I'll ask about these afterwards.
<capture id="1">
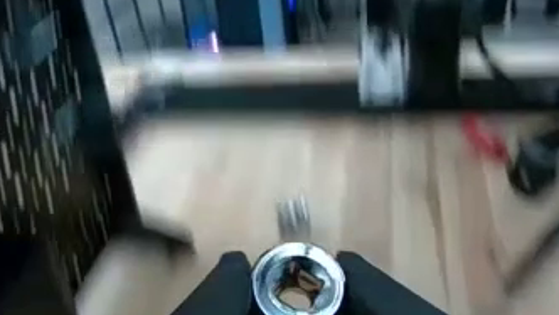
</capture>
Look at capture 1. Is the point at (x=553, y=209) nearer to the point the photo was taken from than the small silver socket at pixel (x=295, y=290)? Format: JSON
{"estimate": false}
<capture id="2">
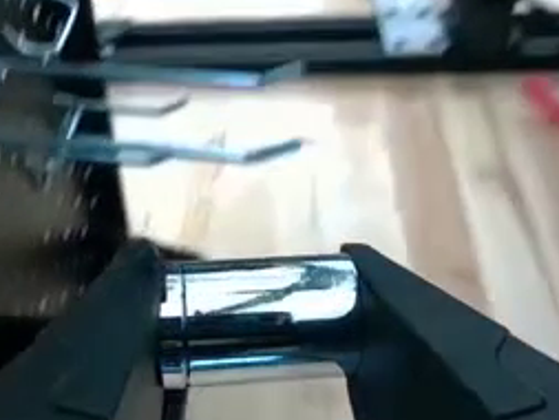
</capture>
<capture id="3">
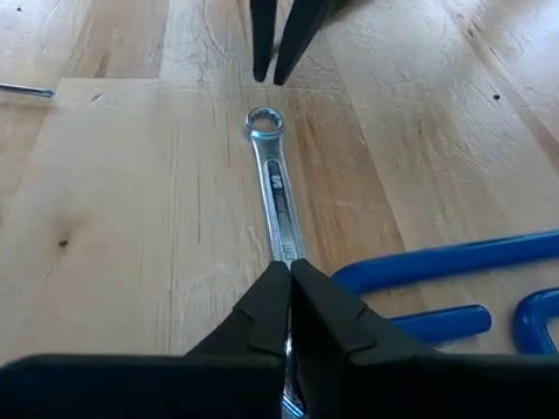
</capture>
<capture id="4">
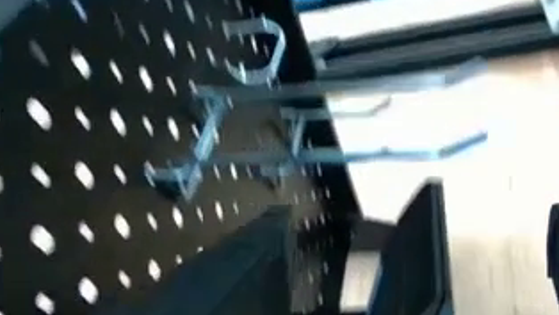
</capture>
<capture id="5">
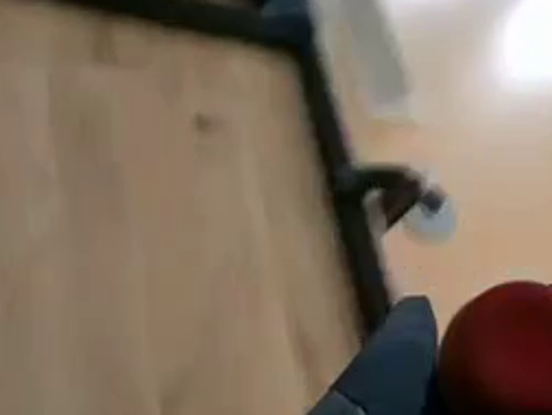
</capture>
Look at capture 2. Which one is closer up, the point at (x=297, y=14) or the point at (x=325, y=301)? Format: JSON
{"estimate": "point at (x=325, y=301)"}
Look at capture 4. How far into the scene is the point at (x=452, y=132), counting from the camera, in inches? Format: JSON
{"estimate_in": 20.9}
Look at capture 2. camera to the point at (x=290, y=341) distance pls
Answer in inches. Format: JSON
{"estimate_in": 3.7}
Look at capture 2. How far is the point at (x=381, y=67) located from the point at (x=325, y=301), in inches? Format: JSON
{"estimate_in": 22.3}
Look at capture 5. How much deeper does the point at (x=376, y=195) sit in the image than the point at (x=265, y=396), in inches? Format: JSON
{"estimate_in": 4.1}
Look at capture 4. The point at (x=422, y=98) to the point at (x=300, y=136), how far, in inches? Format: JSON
{"estimate_in": 10.0}
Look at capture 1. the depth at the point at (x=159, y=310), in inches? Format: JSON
{"estimate_in": 17.2}
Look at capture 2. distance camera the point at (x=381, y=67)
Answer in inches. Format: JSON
{"estimate_in": 25.2}
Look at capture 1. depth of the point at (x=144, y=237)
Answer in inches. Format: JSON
{"estimate_in": 19.4}
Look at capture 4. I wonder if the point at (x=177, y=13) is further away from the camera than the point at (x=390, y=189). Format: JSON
{"estimate": false}
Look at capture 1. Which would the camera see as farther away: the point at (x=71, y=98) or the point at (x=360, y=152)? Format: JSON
{"estimate": "point at (x=360, y=152)"}
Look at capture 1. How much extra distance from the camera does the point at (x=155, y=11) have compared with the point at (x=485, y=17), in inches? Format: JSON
{"estimate_in": 112.4}
